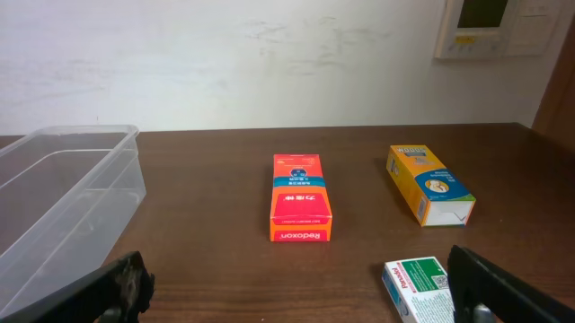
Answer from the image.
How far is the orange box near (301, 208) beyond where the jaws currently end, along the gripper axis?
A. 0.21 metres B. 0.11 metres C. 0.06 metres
A
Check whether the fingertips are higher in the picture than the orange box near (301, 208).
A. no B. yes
A
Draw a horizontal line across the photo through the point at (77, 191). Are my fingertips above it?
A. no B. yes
A
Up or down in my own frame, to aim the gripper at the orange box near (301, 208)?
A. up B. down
B
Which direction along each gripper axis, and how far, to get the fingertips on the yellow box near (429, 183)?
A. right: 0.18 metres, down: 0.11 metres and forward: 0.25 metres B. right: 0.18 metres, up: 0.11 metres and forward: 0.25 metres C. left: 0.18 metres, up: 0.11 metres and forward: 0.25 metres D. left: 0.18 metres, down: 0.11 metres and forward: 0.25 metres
A
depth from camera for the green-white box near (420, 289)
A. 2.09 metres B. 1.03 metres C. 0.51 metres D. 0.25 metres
D
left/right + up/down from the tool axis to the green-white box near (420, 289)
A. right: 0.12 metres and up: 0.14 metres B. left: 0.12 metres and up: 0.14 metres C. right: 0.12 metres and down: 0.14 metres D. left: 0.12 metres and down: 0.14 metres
C
